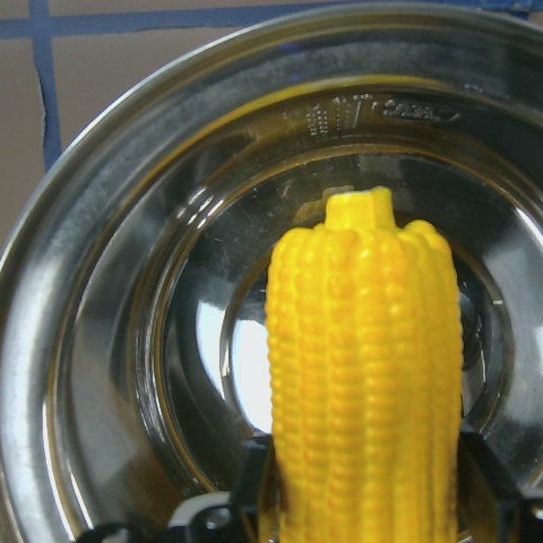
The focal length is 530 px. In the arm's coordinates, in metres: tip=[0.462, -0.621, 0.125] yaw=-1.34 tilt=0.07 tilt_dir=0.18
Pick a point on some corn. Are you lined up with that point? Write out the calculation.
Corn: at (362, 304)
Going straight down, the gripper lands at: (365, 462)
Error right in the picture ≈ -0.001 m
Error up in the picture ≈ 0.051 m
Picture right, in the arm's axes = (cos(yaw), sin(yaw)) = (cos(-1.34), sin(-1.34)) = (0.229, -0.973)
Picture up, in the arm's axes = (-sin(yaw), cos(yaw)) = (0.973, 0.229)
Move = error right × picture right + error up × picture up = -0.001 × (0.229, -0.973) + 0.051 × (0.973, 0.229) = (0.049, 0.013) m
Target = tip + move = (0.462, -0.621) + (0.049, 0.013) = (0.511, -0.608) m
Length of the move = √(0.049² + 0.013²) = 0.051 m
Lined up (within 0.02 m)? 0.051 ≥ 0.02, so no
